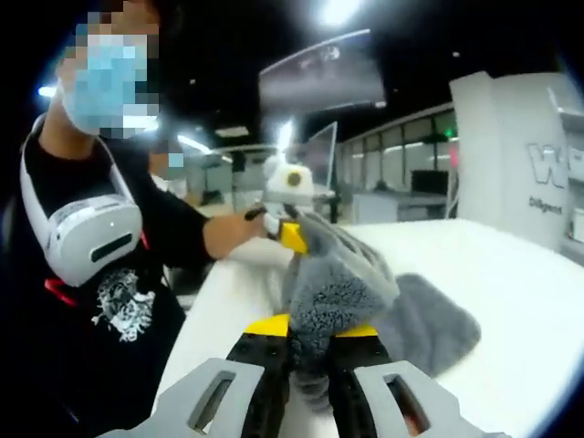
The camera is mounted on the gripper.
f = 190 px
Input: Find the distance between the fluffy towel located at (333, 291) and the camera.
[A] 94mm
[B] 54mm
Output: A
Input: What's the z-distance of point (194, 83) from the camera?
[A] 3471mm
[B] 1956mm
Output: B
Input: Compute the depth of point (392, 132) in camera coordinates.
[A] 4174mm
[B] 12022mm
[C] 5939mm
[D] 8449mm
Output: A
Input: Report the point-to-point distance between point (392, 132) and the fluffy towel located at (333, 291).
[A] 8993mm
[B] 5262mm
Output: B
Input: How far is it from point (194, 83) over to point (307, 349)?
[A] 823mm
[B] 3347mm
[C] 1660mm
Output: B
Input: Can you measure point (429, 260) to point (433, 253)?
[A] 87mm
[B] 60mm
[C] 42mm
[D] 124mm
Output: B
